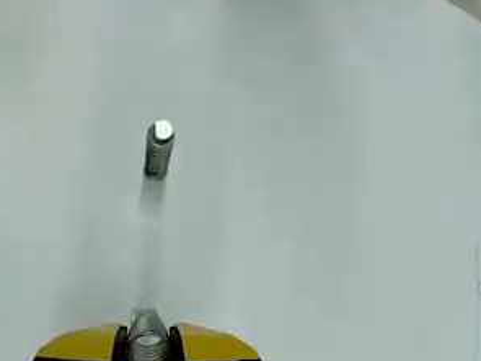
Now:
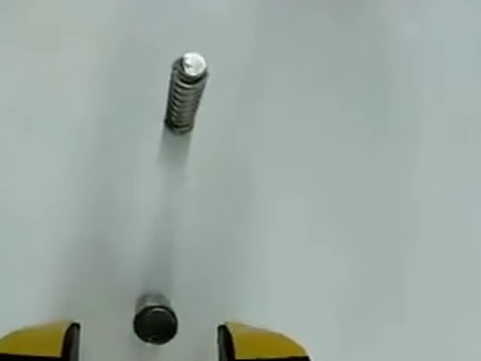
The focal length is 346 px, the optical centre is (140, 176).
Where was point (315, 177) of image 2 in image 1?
[273, 209]
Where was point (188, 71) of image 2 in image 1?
[159, 135]
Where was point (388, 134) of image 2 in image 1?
[341, 166]
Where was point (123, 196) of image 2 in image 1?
[112, 233]
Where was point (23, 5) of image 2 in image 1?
[21, 69]
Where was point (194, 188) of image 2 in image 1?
[170, 224]
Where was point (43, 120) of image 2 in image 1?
[43, 171]
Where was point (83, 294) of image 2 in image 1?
[79, 317]
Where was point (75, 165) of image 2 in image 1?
[72, 209]
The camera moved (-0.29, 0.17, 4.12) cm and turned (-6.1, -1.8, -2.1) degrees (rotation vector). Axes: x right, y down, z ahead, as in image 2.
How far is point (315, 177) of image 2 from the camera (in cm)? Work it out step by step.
Match in image 1: (273, 209)
Lens distortion: too large to triangulate
Depth by eye: about 18.0 cm
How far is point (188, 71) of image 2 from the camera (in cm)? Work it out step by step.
Match in image 1: (159, 135)
Lens distortion: too large to triangulate
Depth by eye: about 13.3 cm
